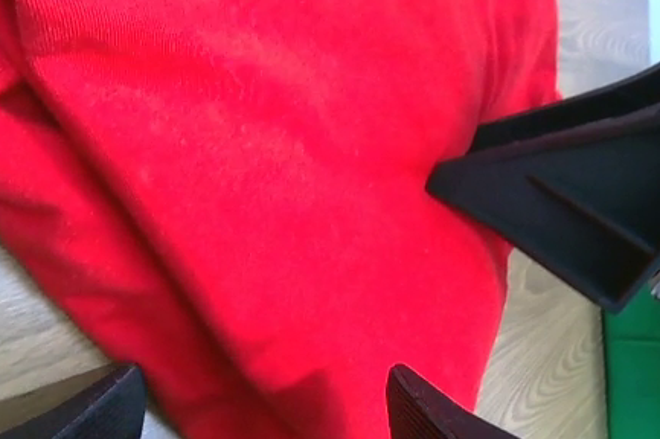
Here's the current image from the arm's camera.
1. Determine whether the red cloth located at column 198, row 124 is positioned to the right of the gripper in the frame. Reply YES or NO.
NO
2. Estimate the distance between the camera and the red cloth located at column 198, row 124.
0.139 m
